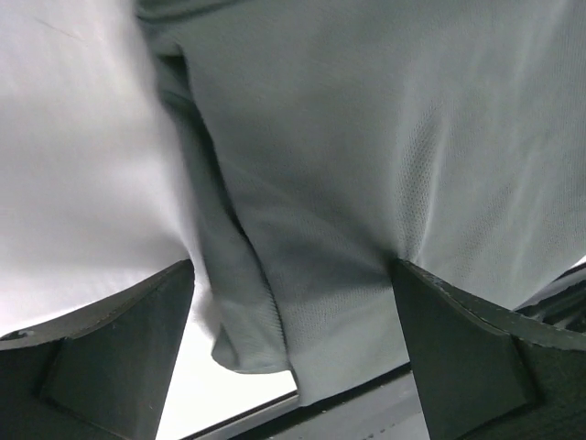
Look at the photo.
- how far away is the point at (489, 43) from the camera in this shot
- 13.2 cm
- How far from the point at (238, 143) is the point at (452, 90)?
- 8.6 cm
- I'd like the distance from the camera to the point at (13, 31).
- 8.9 cm
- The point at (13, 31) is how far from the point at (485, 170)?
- 18.0 cm
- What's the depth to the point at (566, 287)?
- 30.4 cm
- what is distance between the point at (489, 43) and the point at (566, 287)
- 26.7 cm
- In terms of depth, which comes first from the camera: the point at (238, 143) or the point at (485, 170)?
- the point at (238, 143)
